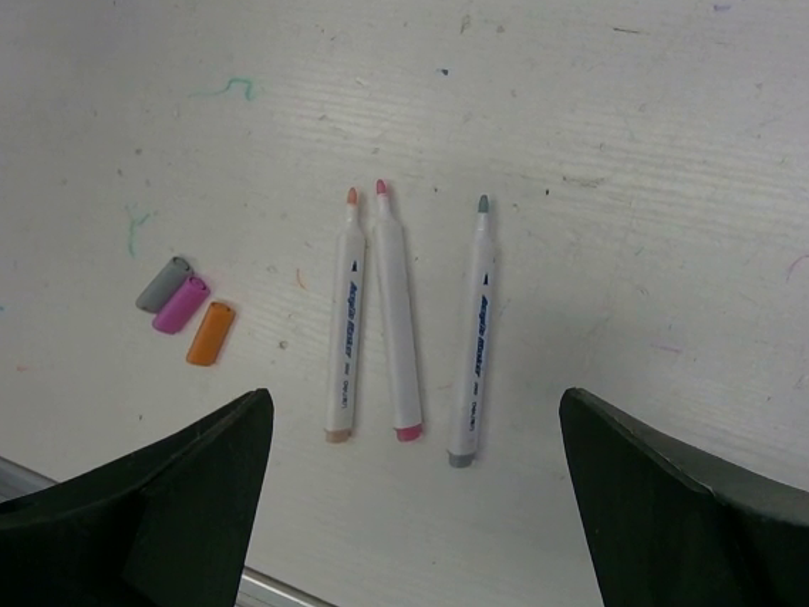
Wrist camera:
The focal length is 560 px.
Gripper fingertips — closer to the purple cap at <192, 294> or the pen at <481, 280>? -> The pen is nearest.
Please say distance from gripper finger tip until the orange cap at <218, 317>. -> Distance is 148 mm.
